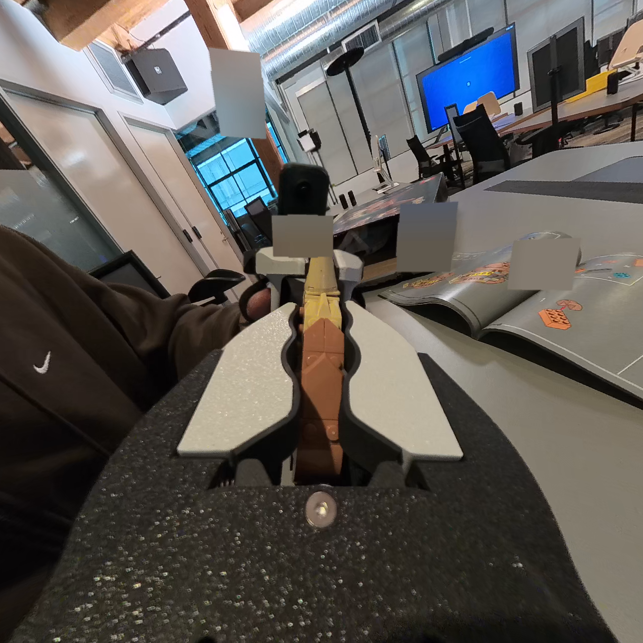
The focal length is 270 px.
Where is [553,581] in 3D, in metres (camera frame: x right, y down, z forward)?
(0.039, 0.044, 0.045)

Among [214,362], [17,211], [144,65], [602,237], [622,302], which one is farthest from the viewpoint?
[144,65]

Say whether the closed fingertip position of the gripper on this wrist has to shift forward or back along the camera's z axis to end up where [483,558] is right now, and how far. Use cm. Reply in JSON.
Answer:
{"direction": "back", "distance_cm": 10.0}

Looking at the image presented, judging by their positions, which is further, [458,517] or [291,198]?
[291,198]

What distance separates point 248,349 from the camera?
0.09 metres

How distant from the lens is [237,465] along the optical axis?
62 millimetres

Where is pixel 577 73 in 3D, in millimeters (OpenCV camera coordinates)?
(1310, -1269, 1379)

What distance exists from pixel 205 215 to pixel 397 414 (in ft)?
14.15

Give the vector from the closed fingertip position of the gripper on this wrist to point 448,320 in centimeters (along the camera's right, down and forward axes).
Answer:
(13.0, 0.7, 12.9)

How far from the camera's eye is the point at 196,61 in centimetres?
338.2

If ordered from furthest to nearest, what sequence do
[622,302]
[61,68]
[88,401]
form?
1. [61,68]
2. [88,401]
3. [622,302]

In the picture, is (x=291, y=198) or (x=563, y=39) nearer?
(x=291, y=198)

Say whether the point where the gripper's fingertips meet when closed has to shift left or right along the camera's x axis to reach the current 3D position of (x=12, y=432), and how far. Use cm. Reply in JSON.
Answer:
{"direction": "left", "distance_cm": 22.3}

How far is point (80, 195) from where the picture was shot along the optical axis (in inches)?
77.72

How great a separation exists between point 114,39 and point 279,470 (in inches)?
189.44

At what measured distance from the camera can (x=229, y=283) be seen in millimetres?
522

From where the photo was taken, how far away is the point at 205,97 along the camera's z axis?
3580 mm

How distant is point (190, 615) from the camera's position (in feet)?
0.13

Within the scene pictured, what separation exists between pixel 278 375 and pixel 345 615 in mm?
55

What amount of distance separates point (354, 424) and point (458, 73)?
621.1 cm

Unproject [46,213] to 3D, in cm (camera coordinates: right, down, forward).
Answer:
(-189.5, -74.6, 185.9)

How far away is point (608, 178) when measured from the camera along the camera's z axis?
39.2 cm

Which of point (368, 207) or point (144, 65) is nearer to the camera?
point (368, 207)

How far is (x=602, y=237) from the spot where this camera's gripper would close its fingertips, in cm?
33.5

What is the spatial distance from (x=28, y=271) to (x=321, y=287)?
12.88 inches

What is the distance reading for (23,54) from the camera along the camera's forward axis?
1.98 m

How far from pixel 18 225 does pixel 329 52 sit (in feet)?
18.16
